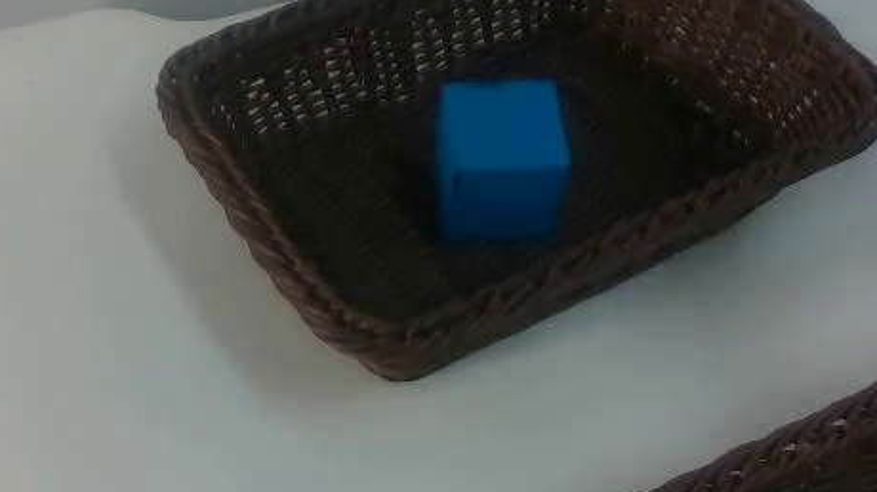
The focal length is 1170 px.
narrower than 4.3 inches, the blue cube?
Yes

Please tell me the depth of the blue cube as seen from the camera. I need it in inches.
Roughly 19.6 inches

